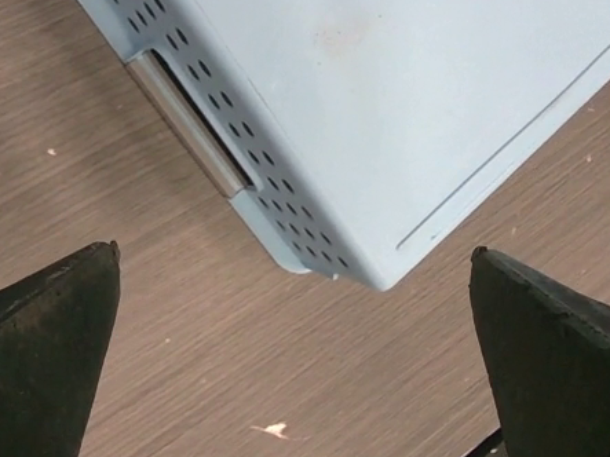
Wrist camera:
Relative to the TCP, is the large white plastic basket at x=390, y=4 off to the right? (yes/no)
Yes
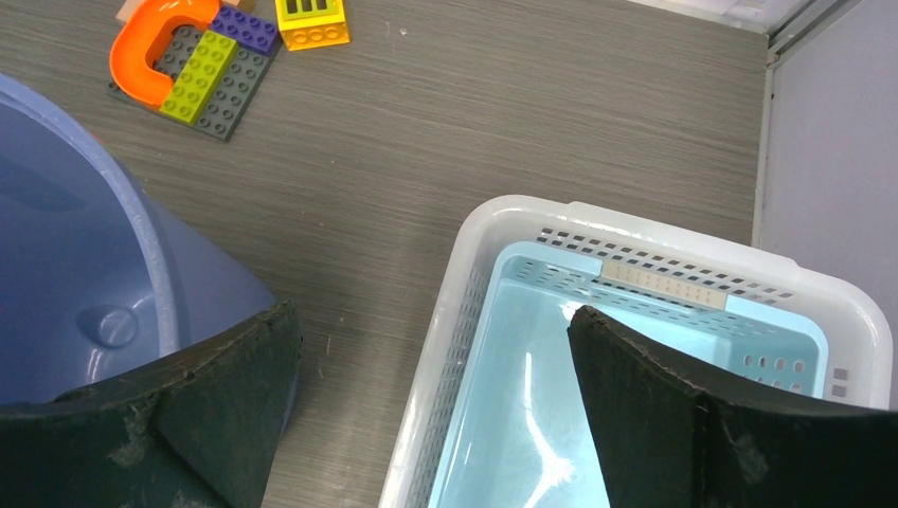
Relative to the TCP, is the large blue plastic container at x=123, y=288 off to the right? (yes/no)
No
